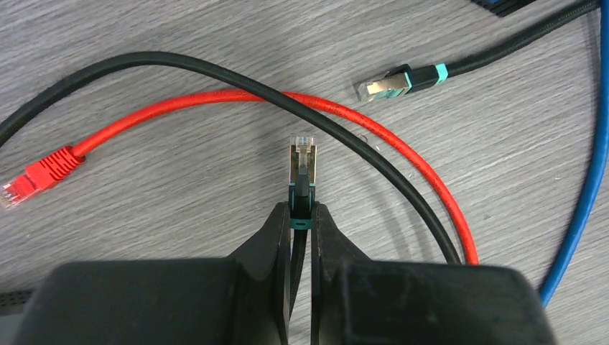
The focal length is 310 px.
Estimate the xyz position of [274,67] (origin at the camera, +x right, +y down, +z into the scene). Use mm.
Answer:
(-15, -54, 160)

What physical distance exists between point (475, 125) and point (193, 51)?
6.14 inches

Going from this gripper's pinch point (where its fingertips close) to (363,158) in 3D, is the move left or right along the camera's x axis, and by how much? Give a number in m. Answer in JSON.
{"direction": "right", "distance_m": 0.034}

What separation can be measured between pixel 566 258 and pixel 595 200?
38 mm

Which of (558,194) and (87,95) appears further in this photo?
(558,194)

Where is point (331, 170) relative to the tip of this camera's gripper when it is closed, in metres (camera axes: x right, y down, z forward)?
(0.018, -0.020, 0.023)

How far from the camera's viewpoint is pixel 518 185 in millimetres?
179

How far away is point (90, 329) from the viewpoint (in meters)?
0.030

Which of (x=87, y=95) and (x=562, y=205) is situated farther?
(x=562, y=205)

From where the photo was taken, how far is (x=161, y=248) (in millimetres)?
176

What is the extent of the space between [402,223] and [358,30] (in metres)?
0.108

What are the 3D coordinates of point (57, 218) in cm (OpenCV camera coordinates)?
(-13.6, 2.5, 17.0)

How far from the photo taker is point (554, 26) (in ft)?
0.515

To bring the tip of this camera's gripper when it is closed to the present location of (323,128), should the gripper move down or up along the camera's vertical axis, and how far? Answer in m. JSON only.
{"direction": "up", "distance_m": 0.041}

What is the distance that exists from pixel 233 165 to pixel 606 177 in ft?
0.712

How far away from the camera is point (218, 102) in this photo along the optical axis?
0.517ft

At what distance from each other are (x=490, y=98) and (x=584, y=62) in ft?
0.177

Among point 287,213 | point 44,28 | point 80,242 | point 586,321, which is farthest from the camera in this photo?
point 586,321

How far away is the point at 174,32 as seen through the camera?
0.154 meters

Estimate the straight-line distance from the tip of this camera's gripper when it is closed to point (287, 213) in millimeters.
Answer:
22

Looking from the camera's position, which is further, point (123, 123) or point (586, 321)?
point (586, 321)

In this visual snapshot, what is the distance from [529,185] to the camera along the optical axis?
18.0 centimetres

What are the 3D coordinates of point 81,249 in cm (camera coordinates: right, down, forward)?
(-12.6, 4.3, 17.4)

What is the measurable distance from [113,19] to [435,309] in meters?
0.185

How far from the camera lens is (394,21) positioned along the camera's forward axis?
0.520 feet

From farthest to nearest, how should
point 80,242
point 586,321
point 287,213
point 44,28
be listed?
1. point 586,321
2. point 80,242
3. point 44,28
4. point 287,213

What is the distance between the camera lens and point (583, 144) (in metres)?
0.176
